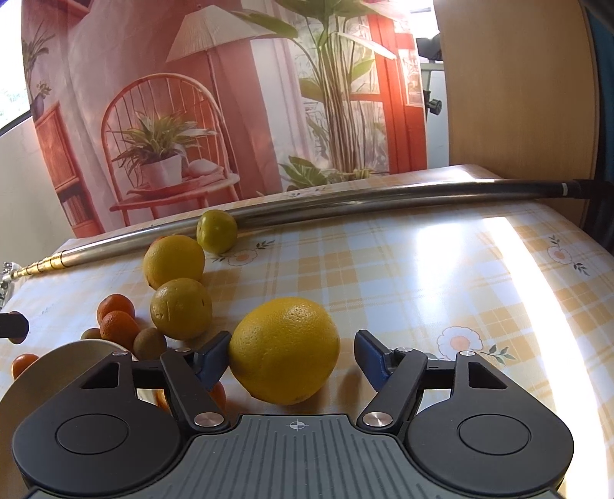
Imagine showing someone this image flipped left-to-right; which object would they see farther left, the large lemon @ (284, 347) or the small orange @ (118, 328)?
the large lemon
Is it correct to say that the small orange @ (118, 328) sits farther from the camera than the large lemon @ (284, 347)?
yes
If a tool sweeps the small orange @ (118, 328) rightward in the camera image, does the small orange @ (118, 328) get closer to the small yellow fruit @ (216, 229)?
yes
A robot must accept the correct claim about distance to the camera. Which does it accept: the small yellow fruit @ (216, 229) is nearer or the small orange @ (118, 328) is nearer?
the small orange is nearer
